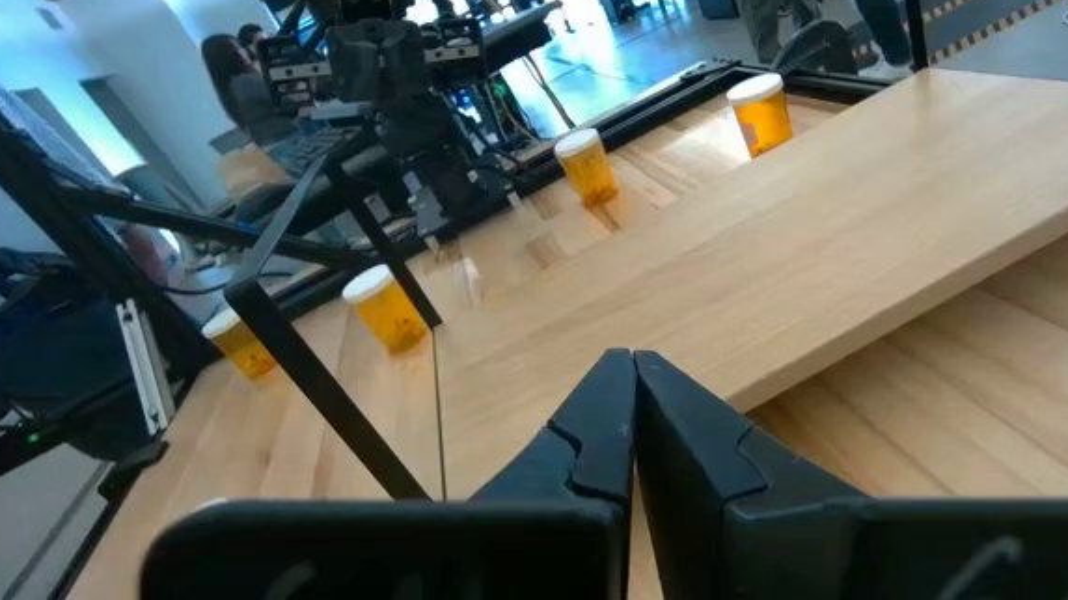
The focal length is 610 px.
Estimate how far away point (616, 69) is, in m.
4.755
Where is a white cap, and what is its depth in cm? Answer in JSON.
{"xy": [755, 88], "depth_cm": 50.0}
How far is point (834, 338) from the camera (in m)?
0.258
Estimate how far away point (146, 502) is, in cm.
49.2
